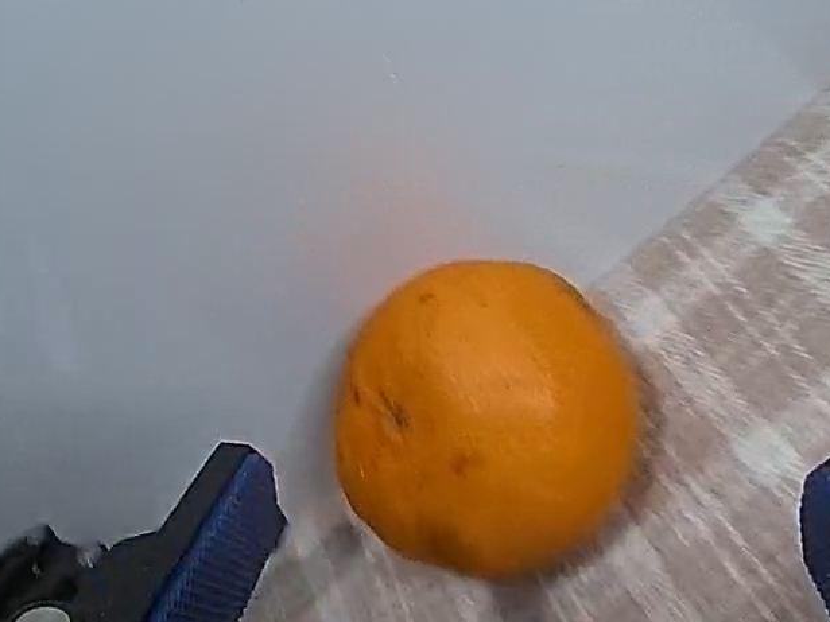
What's the minimum gripper opening that fits around the small orange (metres)? A rough figure will do. Number only. 0.06
